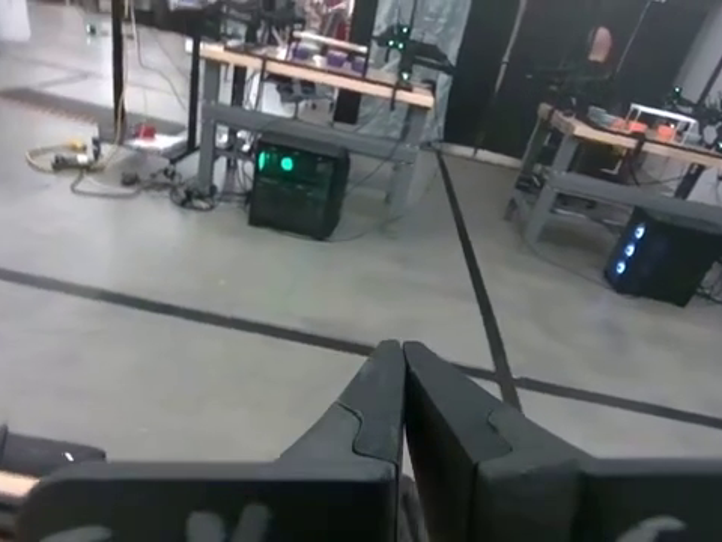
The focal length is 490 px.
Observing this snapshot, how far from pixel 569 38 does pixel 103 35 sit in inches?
186.73

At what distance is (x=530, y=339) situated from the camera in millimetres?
2252

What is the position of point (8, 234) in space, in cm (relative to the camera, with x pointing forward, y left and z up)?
(213.1, 156.6, 16.4)

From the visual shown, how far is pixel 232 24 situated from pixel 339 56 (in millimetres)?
592

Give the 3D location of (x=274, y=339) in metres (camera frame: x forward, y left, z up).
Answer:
(1.892, 0.335, -0.265)

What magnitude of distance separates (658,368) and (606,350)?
9.04 inches

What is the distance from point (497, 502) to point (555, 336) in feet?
8.085

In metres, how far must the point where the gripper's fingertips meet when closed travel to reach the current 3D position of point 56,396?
1.661

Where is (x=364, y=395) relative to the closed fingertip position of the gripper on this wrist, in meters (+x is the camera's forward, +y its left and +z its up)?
(-0.032, 0.008, 0.000)

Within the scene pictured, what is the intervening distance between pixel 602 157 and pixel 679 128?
1.337 ft

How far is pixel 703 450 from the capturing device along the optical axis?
5.948 feet

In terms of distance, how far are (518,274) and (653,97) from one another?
131.4 centimetres

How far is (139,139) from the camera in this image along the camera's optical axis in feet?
10.205

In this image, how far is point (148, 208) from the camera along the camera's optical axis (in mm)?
2635

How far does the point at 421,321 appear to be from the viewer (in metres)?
2.211

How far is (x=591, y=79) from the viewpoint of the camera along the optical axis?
286.8 centimetres

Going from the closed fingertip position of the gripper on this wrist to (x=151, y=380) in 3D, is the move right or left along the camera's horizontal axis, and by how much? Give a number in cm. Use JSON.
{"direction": "left", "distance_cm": 69.5}

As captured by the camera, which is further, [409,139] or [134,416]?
[409,139]

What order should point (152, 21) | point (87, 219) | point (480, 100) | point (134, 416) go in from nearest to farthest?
point (134, 416) → point (87, 219) → point (152, 21) → point (480, 100)

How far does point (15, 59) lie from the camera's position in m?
4.543

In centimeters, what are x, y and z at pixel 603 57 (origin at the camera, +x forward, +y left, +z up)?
(365.1, -180.9, 158.6)

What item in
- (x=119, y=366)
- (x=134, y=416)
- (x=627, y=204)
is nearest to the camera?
(x=134, y=416)

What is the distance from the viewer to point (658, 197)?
9.654ft

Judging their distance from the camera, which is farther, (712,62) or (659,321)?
(712,62)

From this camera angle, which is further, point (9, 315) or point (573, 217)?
point (573, 217)

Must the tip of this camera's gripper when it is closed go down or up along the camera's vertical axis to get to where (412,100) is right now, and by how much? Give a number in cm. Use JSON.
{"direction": "up", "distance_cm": 89.0}

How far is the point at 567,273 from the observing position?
2.994 metres
